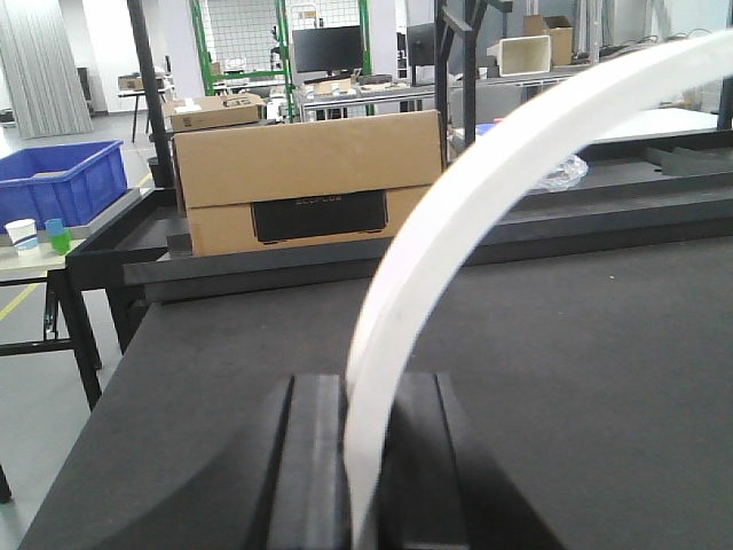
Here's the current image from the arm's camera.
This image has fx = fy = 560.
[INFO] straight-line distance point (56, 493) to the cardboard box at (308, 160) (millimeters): 599
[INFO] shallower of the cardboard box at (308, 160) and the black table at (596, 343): black table
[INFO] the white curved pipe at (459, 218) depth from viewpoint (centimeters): 8.4
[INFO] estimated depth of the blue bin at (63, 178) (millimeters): 1431
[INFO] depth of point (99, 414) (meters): 0.724
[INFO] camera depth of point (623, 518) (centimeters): 51.4
